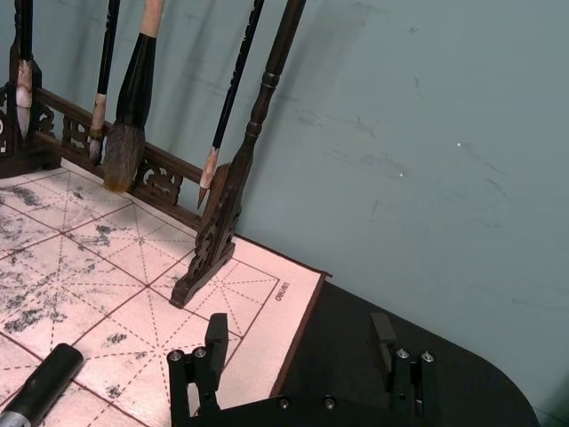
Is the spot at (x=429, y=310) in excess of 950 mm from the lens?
no

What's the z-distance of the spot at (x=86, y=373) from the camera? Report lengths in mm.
Looks like 231 mm.

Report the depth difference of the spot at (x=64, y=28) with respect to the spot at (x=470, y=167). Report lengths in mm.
It's 70 mm deeper.

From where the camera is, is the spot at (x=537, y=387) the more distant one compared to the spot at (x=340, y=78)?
yes

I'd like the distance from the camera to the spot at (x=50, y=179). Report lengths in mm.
Depth: 401 mm.

